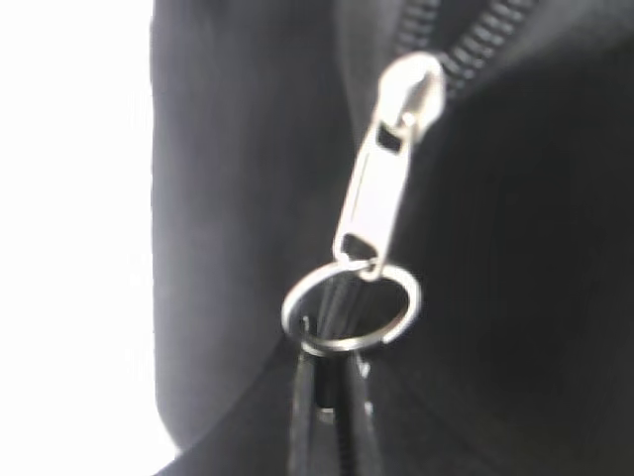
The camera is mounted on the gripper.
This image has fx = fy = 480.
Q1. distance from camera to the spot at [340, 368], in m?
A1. About 0.095 m.

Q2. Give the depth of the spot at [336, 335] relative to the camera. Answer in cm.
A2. About 10.5 cm.

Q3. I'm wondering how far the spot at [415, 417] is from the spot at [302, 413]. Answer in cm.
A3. About 1.8 cm.

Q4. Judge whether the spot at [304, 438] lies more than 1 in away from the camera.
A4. Yes.

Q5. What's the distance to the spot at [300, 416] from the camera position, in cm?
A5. About 7.7 cm.

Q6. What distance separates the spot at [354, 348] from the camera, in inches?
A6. About 3.9 in.

